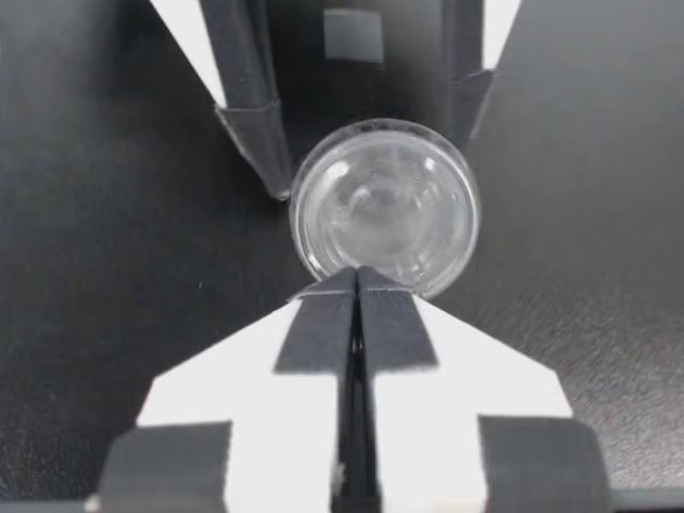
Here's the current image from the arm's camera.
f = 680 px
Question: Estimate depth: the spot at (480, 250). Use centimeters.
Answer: 19.1 centimeters.

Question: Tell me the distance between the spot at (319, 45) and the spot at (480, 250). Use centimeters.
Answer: 7.7 centimeters.

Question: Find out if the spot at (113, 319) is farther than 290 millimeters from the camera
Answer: No.

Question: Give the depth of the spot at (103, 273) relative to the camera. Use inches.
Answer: 6.7 inches.

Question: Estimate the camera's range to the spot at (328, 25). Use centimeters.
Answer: 20.4 centimeters.

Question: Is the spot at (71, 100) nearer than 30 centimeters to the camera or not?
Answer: Yes.

